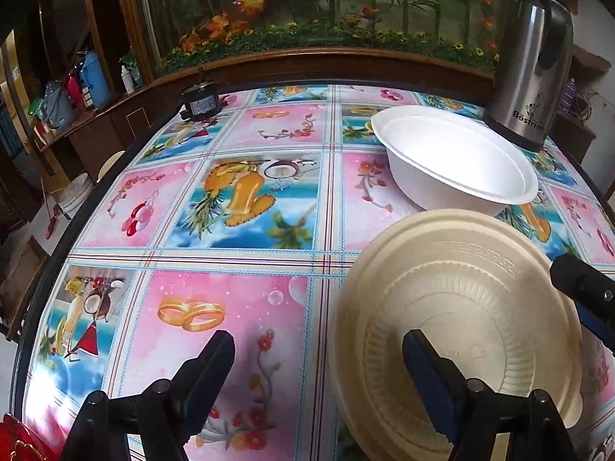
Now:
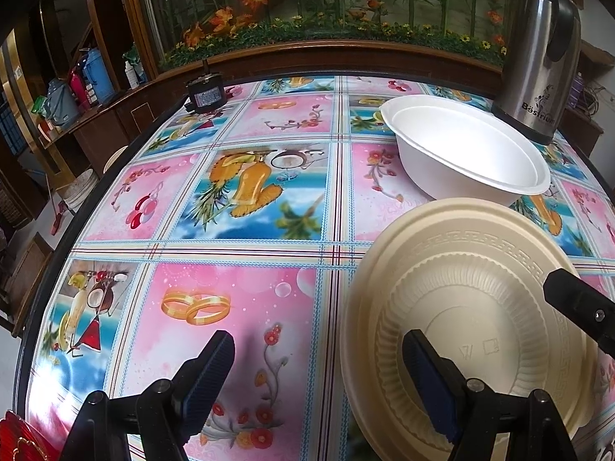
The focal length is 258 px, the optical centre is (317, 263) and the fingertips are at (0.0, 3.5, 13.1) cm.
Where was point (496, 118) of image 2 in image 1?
[487, 128]
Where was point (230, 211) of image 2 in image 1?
[224, 220]
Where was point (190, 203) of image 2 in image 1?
[185, 211]
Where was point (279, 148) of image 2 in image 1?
[272, 158]
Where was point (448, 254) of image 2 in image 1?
[435, 263]
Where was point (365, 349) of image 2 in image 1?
[354, 355]
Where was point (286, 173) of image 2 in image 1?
[278, 183]
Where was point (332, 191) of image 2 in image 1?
[323, 201]
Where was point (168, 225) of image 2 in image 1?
[163, 233]
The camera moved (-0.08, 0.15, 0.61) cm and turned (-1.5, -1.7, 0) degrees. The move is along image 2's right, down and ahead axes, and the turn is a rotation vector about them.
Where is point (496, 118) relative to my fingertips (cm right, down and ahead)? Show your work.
Match in image 1: (487, 128)
Lens distortion: too large to triangulate
Depth by eye ≈ 18.1 cm
Right of the camera ≈ 18.2 cm
Down from the camera ≈ -14.6 cm
From the fingertips = (right, down, depth) − fingertips = (18.2, -14.6, 18.1) − (0.0, 3.5, 13.1) = (18.2, -18.1, 5.0) cm
Between the fingers? no
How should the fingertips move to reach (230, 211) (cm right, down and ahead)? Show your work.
Match in image 1: (224, 220)
Lens distortion: small
Corrected for the turn = (224, 220) rotated by (1.5, 1.7, 0) degrees = (232, 214)
Parallax in y = 214 − 211 = 3 px, too small to triangulate
Depth by eye ≈ 19.7 cm
Right of the camera ≈ -7.1 cm
Down from the camera ≈ -4.2 cm
From the fingertips = (right, down, depth) − fingertips = (-7.1, -4.2, 19.7) − (0.0, 3.5, 13.1) = (-7.1, -7.7, 6.6) cm
Between the fingers? no
